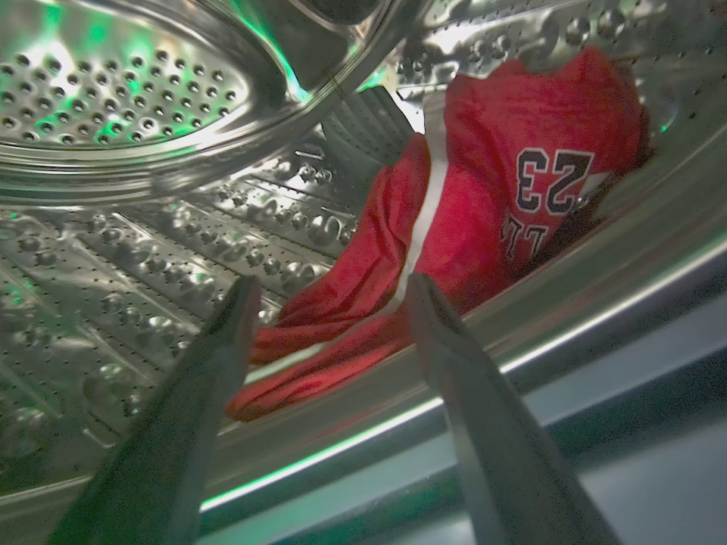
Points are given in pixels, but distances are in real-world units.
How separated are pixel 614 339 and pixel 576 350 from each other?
0.034 feet

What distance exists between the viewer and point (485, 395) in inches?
2.83

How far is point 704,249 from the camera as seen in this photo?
0.319 feet

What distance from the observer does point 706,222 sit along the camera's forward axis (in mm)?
99

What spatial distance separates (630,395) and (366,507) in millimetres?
91

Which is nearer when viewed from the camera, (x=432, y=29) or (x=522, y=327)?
(x=522, y=327)

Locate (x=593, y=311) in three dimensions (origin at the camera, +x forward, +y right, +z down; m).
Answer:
(0.113, 0.067, 0.011)

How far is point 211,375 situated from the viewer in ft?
0.251

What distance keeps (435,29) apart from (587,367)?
0.276m

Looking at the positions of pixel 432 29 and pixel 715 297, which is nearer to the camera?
pixel 715 297

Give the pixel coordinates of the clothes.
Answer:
[488, 190]

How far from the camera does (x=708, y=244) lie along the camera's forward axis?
9.7cm

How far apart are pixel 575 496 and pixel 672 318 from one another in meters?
0.072

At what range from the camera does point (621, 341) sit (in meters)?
0.108

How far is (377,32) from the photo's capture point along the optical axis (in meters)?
0.301

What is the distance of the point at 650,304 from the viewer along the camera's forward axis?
104 mm

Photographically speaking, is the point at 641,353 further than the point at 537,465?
Yes

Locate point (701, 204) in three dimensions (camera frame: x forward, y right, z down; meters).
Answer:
(0.103, 0.092, -0.019)
